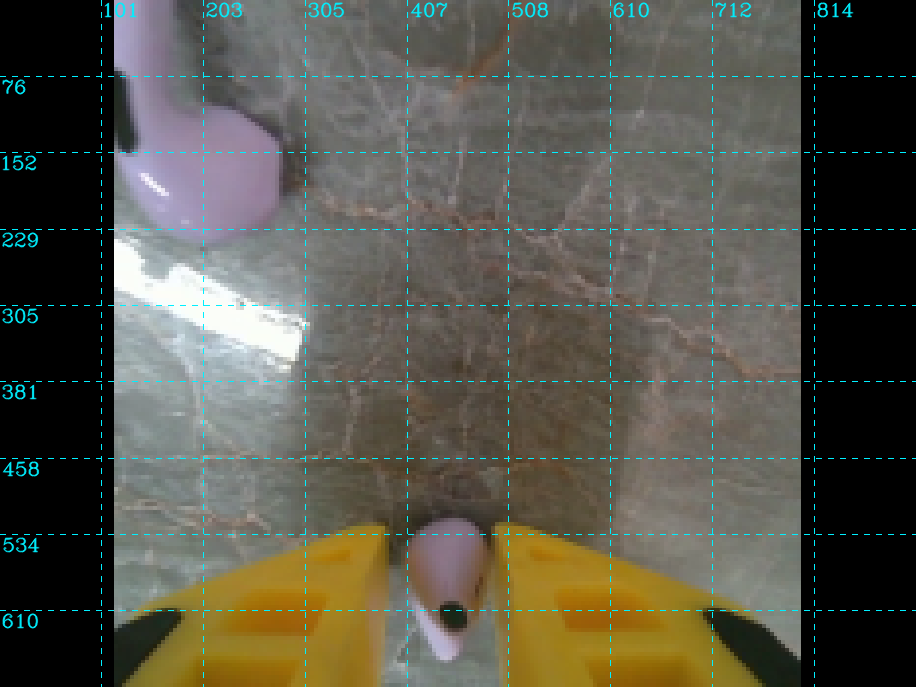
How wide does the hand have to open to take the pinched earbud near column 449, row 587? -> 0.011 metres
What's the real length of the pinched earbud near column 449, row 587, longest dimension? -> 0.023 metres
